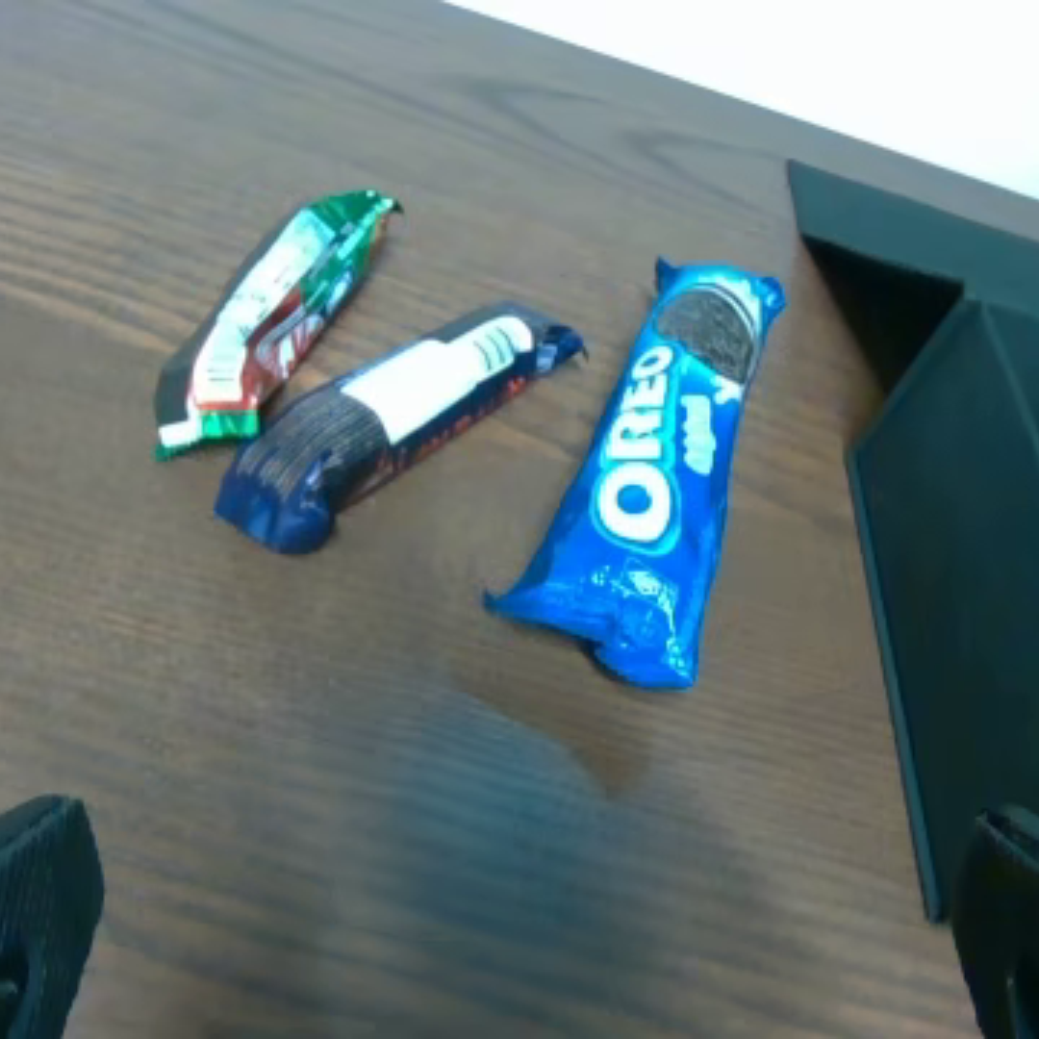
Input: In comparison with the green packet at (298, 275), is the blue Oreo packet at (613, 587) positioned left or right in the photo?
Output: Right
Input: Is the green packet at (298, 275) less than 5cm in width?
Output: Yep
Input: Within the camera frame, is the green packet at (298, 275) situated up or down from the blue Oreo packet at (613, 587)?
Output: Up
